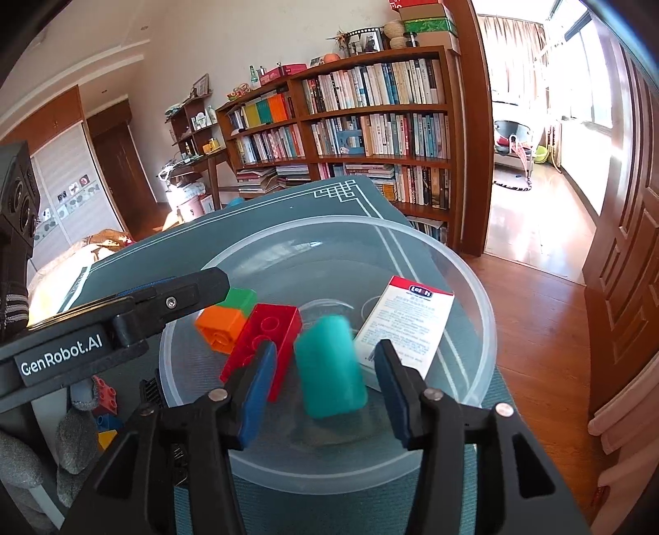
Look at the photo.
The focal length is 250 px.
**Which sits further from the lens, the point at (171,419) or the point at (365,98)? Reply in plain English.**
I'd go with the point at (365,98).

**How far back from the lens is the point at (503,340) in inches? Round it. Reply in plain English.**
33 inches or so.

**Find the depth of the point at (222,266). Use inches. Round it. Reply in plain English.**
Roughly 8 inches.

